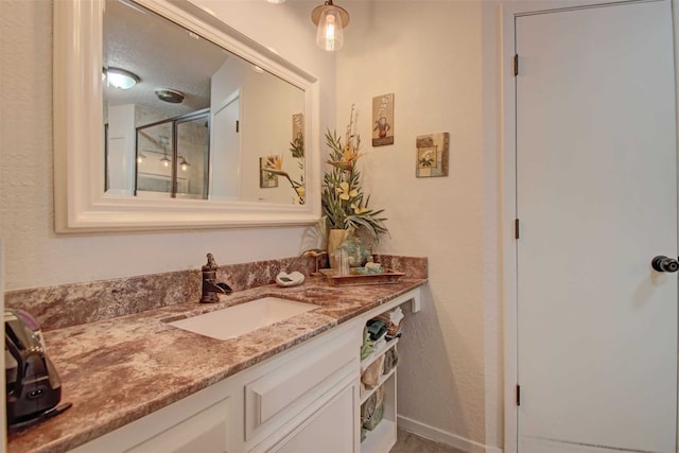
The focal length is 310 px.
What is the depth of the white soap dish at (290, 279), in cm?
148.5
